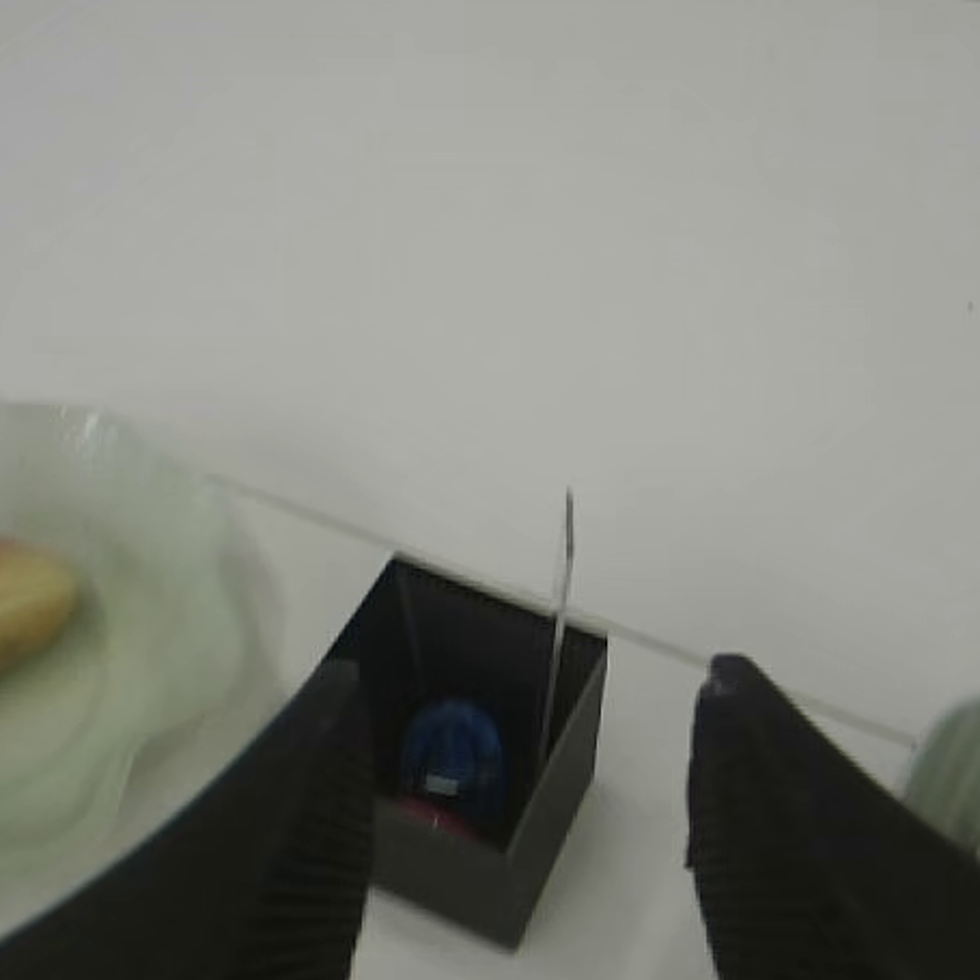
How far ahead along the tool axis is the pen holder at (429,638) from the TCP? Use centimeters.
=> 19.7 centimeters
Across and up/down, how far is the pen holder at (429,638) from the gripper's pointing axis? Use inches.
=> 1.1 inches left / 4.9 inches down
